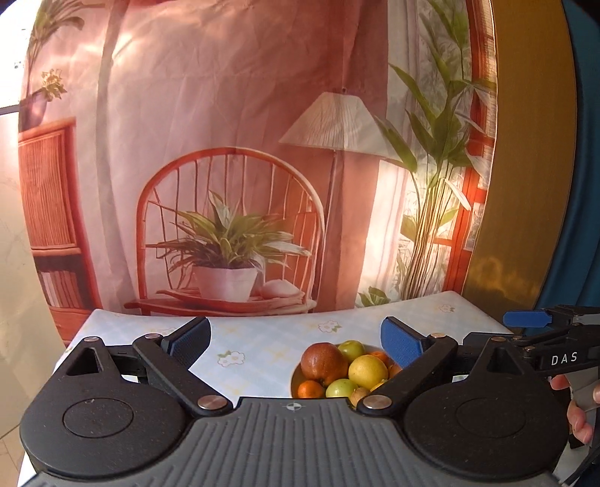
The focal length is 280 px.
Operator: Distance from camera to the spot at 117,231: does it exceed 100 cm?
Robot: no
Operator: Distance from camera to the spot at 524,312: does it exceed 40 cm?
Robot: no
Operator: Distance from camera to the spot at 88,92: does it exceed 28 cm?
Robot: yes
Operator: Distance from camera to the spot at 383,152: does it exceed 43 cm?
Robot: yes
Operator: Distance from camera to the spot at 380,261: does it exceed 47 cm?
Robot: yes
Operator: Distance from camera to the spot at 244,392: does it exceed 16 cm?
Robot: yes
